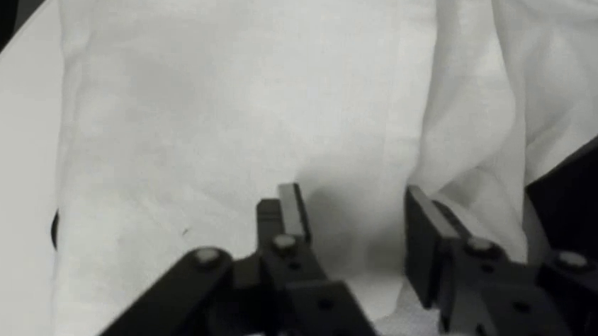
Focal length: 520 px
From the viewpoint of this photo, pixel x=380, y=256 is 175 mm away.
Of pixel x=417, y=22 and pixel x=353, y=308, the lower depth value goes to pixel x=353, y=308.
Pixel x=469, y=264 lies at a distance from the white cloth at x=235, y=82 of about 105 mm.
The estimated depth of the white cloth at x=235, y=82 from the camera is 190 mm.
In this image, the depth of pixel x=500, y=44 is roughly 200 mm.
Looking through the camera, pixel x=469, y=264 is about 125 mm away.
